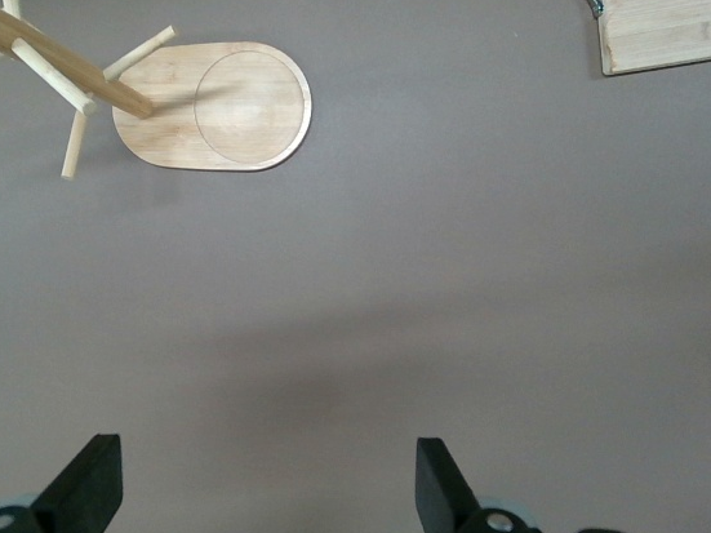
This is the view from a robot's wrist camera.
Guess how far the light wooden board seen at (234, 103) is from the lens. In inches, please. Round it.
approx. 21 in
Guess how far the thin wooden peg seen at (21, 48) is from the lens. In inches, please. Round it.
approx. 12 in
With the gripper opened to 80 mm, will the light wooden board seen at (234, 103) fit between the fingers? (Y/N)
N
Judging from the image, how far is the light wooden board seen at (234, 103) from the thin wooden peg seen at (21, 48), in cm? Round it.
approx. 26 cm
